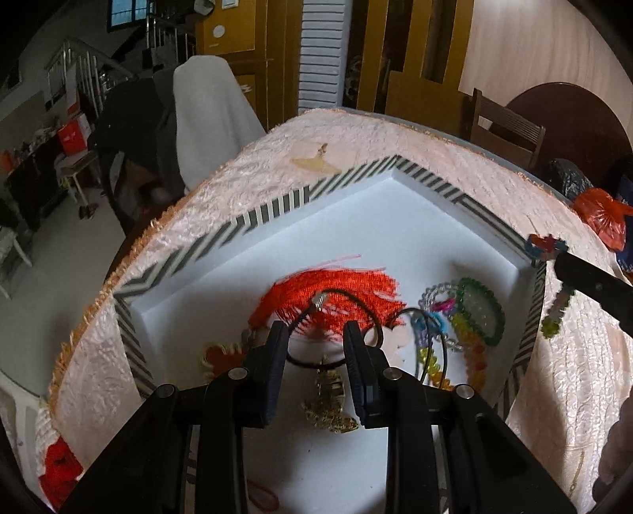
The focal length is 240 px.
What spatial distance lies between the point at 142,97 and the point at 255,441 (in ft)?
2.992

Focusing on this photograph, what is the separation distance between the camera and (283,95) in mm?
906

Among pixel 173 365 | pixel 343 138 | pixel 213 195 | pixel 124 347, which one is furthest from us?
pixel 343 138

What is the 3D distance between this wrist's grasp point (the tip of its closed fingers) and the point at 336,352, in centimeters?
3.2

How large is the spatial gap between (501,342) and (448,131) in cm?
98.1

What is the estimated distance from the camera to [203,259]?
0.171m

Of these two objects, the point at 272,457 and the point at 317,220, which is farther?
the point at 317,220

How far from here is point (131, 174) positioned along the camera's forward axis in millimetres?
652

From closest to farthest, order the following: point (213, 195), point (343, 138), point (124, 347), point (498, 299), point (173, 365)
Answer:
point (124, 347) < point (173, 365) < point (498, 299) < point (213, 195) < point (343, 138)

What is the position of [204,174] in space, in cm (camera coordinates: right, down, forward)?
(-36.8, -29.8, 69.5)

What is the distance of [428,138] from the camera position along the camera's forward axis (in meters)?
0.455

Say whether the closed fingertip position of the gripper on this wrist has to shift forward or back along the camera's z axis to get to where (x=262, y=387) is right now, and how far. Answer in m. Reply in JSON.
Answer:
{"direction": "back", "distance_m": 0.058}

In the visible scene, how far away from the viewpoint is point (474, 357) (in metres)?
0.147

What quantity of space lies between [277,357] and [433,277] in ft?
0.522

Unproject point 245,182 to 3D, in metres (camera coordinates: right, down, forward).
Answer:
(-0.087, -0.102, 0.276)

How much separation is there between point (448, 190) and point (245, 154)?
28.4cm

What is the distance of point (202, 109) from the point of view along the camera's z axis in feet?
1.886

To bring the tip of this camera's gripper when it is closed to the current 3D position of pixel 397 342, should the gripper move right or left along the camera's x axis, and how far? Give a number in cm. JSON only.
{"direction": "right", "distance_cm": 5.6}

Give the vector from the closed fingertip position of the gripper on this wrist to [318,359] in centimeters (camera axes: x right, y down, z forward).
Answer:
(0.1, 2.5, 1.6)

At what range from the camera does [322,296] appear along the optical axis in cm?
17.1

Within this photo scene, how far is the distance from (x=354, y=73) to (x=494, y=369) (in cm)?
120.6

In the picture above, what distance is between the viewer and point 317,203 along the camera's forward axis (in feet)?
0.749

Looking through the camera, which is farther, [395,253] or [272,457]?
[395,253]

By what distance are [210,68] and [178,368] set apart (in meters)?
0.829

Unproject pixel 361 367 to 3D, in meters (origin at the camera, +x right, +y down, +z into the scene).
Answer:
(0.016, 0.038, 0.083)

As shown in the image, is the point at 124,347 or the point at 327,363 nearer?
the point at 124,347

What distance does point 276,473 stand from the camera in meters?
0.098
